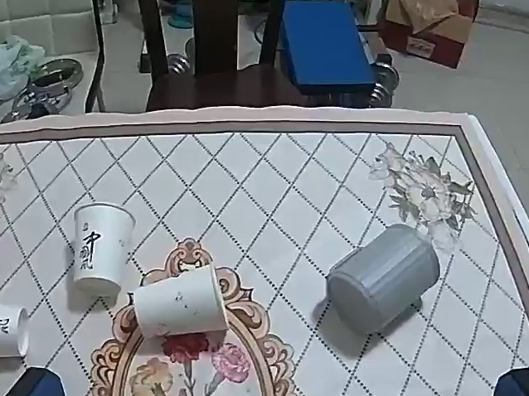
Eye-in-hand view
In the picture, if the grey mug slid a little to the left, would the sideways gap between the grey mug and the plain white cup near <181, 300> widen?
no
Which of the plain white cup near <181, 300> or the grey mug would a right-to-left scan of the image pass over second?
the plain white cup
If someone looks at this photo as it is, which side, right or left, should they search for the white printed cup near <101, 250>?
left
